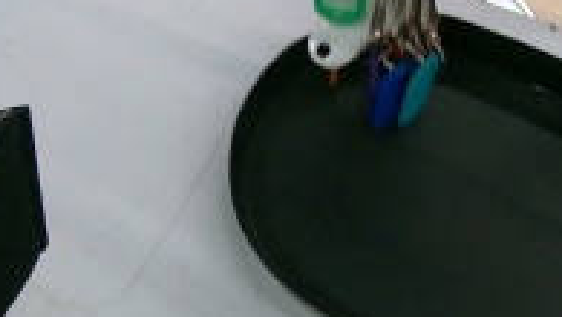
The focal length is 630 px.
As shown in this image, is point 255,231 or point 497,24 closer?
point 255,231

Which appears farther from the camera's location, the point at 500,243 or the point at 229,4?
the point at 229,4

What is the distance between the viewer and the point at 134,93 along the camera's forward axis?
344mm

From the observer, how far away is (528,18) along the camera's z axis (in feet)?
1.08

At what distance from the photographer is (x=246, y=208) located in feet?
1.01

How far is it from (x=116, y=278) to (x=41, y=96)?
0.12 meters

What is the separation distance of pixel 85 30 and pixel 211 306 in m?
0.18

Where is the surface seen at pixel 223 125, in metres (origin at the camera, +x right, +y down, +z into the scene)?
(-0.031, -0.018, 0.329)

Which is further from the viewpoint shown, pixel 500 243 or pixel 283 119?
pixel 283 119

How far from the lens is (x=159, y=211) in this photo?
317 millimetres

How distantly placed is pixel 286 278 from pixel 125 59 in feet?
0.51

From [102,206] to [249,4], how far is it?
0.14 metres

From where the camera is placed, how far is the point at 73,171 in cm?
33.1

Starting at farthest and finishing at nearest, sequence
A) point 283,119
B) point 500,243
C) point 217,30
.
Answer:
point 217,30, point 283,119, point 500,243

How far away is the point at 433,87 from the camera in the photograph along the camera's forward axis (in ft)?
1.05

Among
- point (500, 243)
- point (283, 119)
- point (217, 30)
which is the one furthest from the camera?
point (217, 30)

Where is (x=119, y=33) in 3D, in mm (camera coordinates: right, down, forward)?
(-94, -74, 359)

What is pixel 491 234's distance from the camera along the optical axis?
0.29 meters

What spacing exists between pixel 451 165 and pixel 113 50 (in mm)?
196

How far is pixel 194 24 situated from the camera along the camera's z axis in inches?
13.96

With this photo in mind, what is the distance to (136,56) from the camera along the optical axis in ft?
1.16

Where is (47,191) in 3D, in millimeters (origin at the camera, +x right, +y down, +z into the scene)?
(-123, 17, 329)

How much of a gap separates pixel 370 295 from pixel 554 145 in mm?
115
